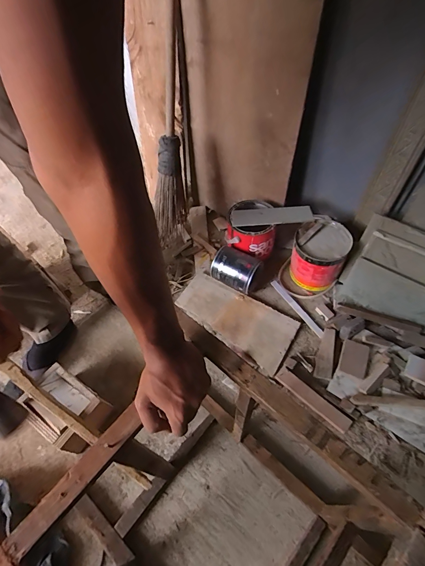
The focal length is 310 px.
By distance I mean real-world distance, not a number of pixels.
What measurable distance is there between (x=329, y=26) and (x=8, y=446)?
121.2 cm

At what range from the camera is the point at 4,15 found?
0.468 feet

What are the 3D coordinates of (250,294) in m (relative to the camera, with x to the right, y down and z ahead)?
(0.116, 0.035, 0.953)

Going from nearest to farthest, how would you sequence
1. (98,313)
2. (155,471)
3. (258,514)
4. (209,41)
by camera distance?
1. (155,471)
2. (258,514)
3. (209,41)
4. (98,313)

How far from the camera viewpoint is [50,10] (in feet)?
0.457

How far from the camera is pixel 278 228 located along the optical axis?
102.6 centimetres

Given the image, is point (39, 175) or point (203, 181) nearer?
point (39, 175)

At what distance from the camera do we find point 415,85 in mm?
629

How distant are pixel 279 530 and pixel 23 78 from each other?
0.801 m

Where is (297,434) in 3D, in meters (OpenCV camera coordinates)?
(0.103, 0.184, 0.376)

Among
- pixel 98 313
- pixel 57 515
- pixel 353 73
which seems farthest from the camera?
pixel 98 313

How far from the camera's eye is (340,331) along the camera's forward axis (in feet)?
2.792

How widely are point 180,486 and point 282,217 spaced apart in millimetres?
730

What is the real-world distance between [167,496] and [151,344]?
500mm

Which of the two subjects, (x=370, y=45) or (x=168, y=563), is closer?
(x=168, y=563)

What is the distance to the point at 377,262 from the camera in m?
0.842

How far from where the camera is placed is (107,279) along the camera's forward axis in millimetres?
287

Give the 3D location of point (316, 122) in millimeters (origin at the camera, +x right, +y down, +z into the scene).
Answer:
(277, -428, 822)

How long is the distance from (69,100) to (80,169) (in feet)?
0.138

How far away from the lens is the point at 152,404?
37.9 cm

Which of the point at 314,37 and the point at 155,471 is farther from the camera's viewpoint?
the point at 314,37

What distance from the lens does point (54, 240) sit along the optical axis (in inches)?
46.14

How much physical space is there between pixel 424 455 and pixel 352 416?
15.8 cm
